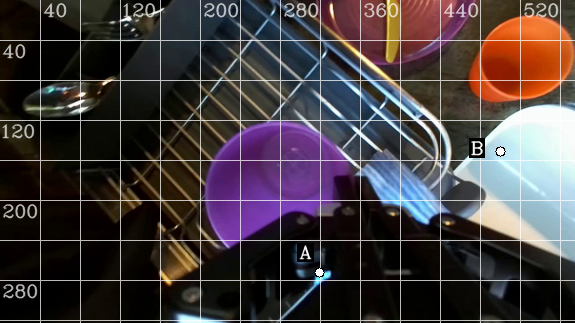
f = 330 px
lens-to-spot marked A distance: 126 mm.
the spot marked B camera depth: 545 mm.
